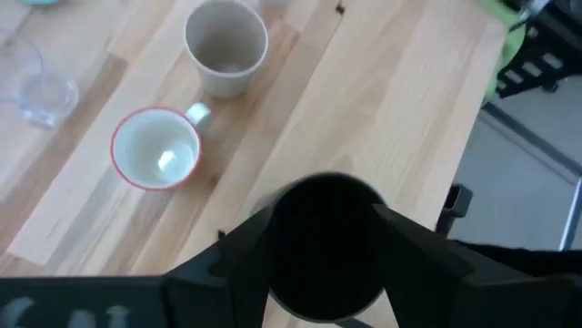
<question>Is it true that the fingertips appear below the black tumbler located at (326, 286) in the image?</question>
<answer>No.</answer>
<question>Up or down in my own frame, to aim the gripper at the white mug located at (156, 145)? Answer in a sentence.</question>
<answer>For pointing at the white mug located at (156, 145), the required vertical shift in the gripper's own frame is down.</answer>
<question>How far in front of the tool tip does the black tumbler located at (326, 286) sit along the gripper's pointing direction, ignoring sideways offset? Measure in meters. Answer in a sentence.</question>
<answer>Measured along the approach axis, the fingertips are short of the black tumbler located at (326, 286) by 0.029 m.</answer>
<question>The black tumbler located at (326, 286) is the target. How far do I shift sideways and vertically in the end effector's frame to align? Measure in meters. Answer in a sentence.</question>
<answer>The sideways and vertical offset from the gripper's axis to the black tumbler located at (326, 286) is 0.007 m right and 0.058 m down.</answer>
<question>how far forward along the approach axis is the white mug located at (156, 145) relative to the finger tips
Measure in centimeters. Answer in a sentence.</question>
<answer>Along the gripper's pointing direction, the white mug located at (156, 145) lies ahead of the fingertips by 19.2 cm.</answer>
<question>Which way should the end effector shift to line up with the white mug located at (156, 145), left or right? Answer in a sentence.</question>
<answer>Relative to the end effector, the white mug located at (156, 145) falls on the left.</answer>
